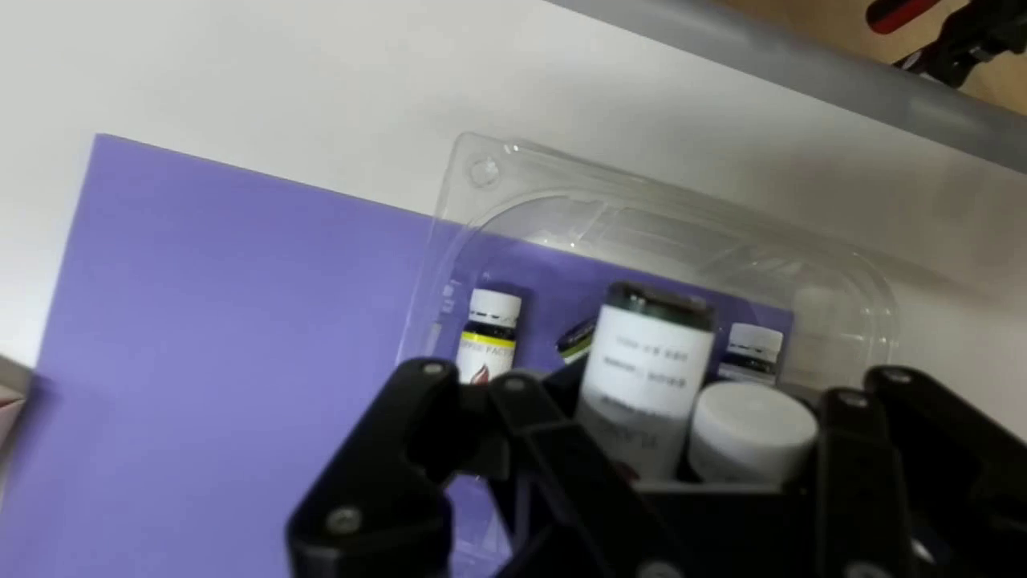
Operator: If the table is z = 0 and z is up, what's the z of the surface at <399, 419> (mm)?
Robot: 165 millimeters
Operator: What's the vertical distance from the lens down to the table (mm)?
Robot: 274 millimeters
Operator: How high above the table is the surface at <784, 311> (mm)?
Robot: 0 millimeters
